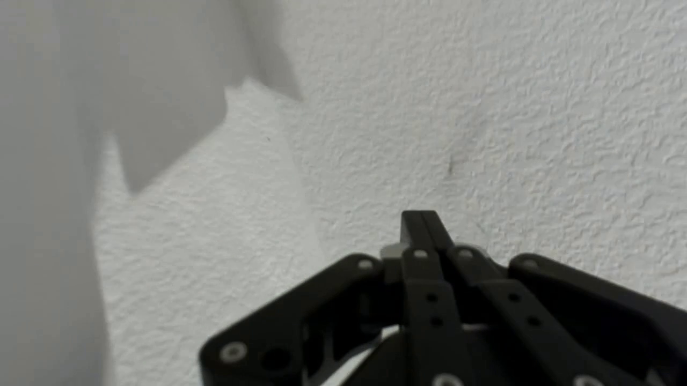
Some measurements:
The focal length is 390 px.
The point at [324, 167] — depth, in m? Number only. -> 0.220
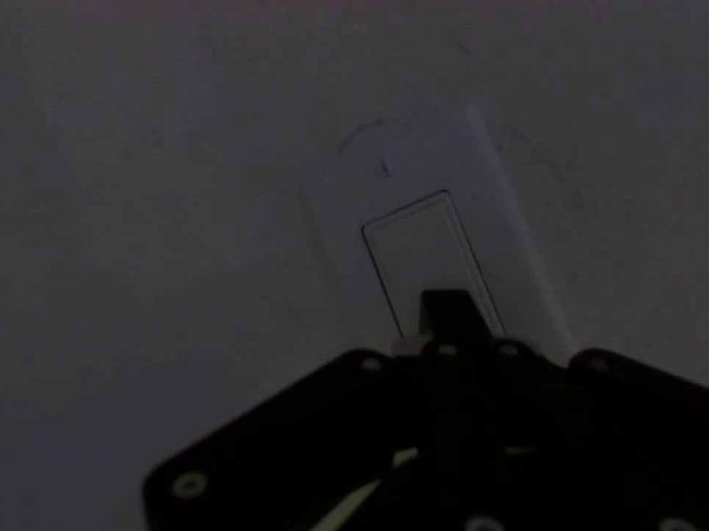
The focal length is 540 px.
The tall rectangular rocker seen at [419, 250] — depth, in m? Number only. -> 0.186
